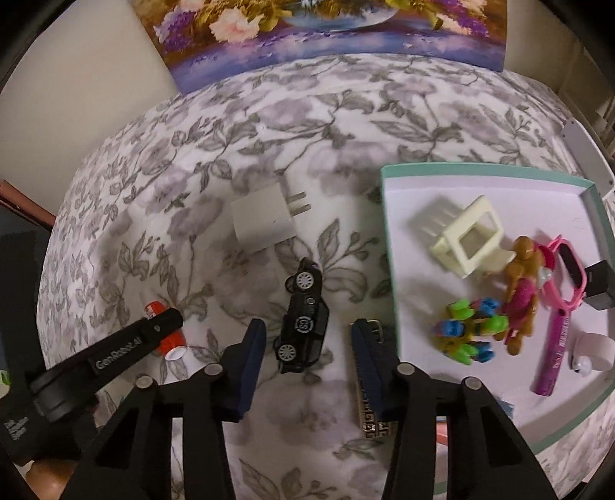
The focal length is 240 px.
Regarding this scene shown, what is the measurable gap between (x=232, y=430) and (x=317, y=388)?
3.21 inches

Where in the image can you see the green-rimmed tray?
(393, 244)

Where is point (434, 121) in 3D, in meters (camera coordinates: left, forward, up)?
(-0.133, 0.185, 0.148)

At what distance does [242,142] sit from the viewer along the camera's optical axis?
0.23m

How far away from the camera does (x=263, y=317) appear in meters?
0.17

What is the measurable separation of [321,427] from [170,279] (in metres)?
0.18

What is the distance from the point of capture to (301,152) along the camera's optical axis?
20.0 cm

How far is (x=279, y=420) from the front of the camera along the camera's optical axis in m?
0.14

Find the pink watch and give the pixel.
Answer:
[568, 269]

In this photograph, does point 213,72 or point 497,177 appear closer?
point 497,177

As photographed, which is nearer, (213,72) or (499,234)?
(499,234)

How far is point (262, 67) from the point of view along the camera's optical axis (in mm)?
282

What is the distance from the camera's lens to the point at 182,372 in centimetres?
17.1

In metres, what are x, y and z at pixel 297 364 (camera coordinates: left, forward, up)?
(0.005, 0.128, -0.058)

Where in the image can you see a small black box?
(602, 282)

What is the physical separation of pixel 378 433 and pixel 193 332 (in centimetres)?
16.2

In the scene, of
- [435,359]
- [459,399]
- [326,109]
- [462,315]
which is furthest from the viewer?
[326,109]

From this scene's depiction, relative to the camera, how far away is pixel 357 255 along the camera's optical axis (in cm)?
16.7

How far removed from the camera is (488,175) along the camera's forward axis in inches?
5.53

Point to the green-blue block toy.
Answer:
(466, 332)

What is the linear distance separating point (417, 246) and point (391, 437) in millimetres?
139
